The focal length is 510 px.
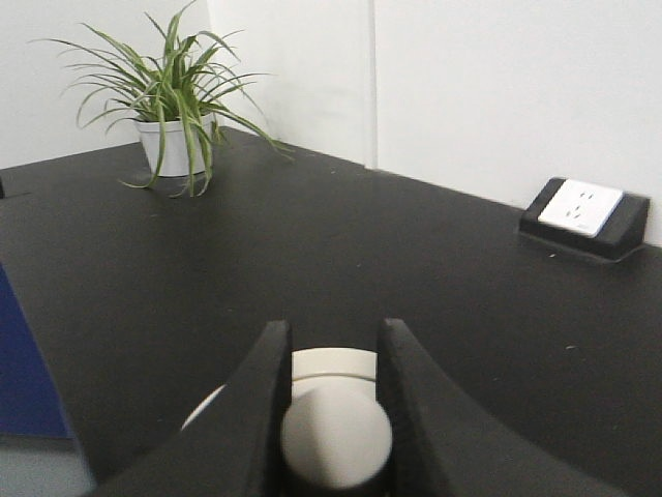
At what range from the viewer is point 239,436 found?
2.88 inches

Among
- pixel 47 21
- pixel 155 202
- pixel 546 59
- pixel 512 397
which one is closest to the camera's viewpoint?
pixel 512 397

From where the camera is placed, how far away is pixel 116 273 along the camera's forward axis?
2.477 feet

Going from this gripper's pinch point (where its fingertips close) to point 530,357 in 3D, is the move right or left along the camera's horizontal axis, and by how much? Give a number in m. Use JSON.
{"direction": "right", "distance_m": 0.205}

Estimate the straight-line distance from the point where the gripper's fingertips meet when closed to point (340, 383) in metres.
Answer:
0.064

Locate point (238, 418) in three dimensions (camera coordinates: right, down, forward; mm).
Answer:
(-14, 29, 78)

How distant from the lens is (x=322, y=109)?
1.268 m

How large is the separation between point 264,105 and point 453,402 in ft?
4.786

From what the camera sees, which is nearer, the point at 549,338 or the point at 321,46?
the point at 549,338

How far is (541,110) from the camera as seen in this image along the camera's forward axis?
2.671 ft

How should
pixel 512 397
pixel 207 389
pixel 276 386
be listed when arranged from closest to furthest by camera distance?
pixel 276 386, pixel 512 397, pixel 207 389

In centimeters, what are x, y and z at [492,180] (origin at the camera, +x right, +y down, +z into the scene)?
(29.5, -8.8, 92.9)

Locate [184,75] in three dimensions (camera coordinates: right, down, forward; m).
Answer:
(-0.321, -0.342, 1.141)

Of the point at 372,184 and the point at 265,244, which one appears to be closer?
the point at 265,244

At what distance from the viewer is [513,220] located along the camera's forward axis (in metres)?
0.850

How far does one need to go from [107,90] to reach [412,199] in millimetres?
951

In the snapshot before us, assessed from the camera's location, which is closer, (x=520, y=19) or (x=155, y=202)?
(x=520, y=19)

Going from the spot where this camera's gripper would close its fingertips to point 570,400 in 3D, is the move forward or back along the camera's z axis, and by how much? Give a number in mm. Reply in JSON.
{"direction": "forward", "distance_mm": 350}

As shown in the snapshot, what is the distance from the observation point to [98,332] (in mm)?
615

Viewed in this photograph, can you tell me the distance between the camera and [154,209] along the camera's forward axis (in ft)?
3.259

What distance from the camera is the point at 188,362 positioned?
21.70 inches

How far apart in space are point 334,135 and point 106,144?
68.1 cm

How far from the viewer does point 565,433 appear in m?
0.436

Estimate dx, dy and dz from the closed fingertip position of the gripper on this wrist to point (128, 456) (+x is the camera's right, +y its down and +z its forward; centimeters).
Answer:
(-17.0, 16.2, 31.7)

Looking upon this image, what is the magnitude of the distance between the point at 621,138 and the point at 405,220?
0.337 meters

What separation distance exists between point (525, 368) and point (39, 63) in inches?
52.71
